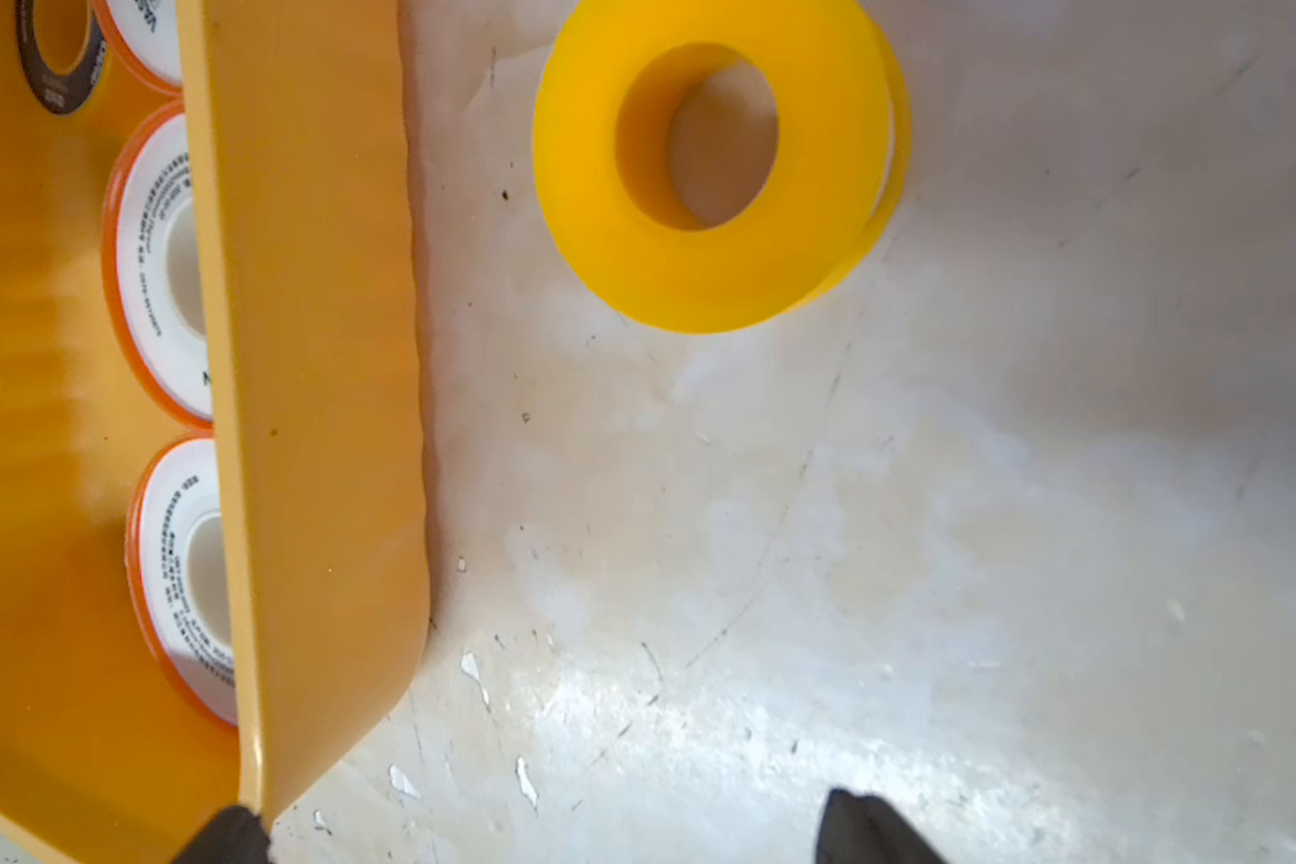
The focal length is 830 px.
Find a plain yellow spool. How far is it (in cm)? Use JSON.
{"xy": [577, 200], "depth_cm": 14.3}
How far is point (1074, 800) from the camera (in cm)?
13.9
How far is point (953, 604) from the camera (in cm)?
14.5
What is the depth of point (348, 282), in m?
0.168
